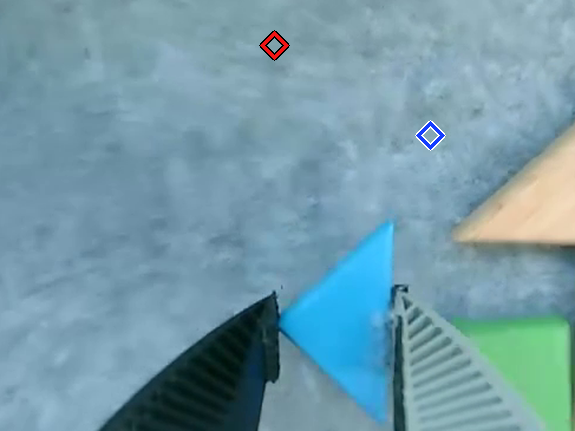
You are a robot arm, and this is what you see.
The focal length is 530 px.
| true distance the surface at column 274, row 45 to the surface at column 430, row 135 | 1.6 inches |
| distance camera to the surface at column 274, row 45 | 4.9 inches |
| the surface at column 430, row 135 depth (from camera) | 4.9 inches |
